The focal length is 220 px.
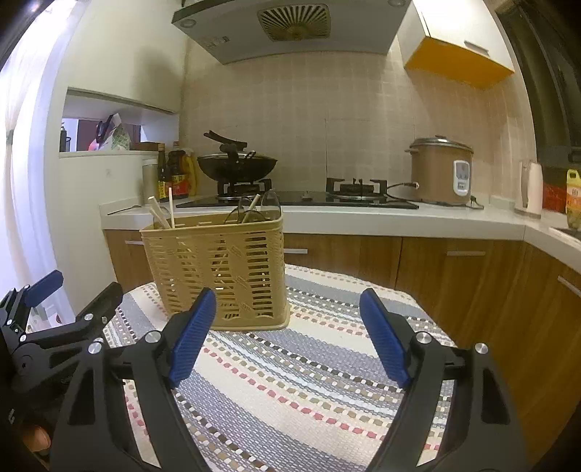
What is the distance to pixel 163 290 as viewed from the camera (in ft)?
0.869

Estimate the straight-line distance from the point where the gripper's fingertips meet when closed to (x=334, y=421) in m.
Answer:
0.129

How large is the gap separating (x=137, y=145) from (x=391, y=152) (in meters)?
1.248

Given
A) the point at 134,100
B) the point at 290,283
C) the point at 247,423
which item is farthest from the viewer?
the point at 134,100

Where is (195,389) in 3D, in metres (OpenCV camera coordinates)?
(-0.096, 0.158, 0.175)

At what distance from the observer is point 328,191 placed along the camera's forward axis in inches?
30.62

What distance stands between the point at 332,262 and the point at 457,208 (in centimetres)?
44.7

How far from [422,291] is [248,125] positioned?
103.1cm

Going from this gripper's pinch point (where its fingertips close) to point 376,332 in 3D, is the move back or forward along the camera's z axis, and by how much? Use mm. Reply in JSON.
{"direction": "back", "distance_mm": 40}

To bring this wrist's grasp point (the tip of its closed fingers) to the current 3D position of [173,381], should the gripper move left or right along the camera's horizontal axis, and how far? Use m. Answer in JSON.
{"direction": "left", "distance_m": 0.041}

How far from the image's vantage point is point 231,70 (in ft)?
3.073

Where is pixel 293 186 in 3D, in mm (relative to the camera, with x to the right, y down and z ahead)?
(22, -238, 1061)

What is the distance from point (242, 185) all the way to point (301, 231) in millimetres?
397

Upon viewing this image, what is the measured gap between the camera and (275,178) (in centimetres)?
106.5

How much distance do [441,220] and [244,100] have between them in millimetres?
1035

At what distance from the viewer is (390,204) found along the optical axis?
1.788ft

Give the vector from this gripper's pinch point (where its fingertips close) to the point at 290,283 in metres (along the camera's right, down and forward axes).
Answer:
(0.001, 0.047, 0.263)

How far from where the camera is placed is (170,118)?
3.369 ft

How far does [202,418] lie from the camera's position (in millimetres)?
141

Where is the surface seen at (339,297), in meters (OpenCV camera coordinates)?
(0.079, 0.096, 0.336)

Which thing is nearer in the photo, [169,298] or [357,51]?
[169,298]

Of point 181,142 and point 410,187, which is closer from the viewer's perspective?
point 410,187

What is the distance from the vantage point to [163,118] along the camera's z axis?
3.397 feet

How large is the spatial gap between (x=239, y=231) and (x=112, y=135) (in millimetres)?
1008

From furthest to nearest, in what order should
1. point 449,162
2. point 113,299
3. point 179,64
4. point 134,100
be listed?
point 179,64 > point 134,100 > point 449,162 > point 113,299

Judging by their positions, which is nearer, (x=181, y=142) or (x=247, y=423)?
(x=247, y=423)

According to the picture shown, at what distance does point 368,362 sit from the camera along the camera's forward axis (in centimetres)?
20.4
